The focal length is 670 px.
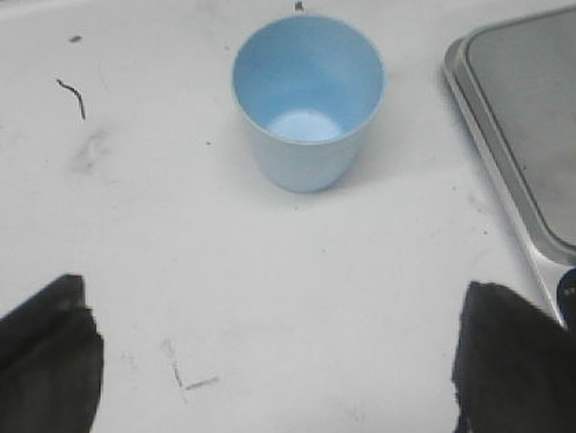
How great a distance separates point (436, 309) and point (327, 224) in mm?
75

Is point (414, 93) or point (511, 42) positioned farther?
point (414, 93)

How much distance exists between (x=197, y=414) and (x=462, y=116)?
0.748 feet

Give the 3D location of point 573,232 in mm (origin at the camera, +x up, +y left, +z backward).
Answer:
(-8, -143, -341)

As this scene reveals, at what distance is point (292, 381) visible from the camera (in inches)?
13.78

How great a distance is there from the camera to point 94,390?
0.373 ft

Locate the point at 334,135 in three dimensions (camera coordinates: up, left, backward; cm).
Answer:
(4.9, -2.8, -40.5)

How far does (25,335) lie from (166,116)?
1.066ft

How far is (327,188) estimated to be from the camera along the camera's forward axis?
39.2cm

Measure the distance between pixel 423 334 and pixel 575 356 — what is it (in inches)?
10.78

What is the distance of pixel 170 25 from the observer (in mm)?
433

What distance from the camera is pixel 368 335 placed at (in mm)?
359

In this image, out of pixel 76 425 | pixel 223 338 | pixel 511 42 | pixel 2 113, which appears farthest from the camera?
pixel 2 113

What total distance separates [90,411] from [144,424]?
24.2 cm

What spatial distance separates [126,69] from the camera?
1.376 feet

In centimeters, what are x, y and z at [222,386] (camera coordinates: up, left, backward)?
(-8.6, 3.3, -34.9)

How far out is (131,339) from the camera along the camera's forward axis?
1.171ft

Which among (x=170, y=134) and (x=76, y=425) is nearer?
(x=76, y=425)

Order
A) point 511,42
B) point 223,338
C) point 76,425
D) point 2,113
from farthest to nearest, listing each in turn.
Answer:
point 2,113
point 511,42
point 223,338
point 76,425

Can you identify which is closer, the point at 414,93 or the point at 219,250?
the point at 219,250

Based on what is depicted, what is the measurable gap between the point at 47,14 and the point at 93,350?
1.243 feet

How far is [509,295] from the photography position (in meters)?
0.110

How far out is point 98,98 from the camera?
1.349 ft
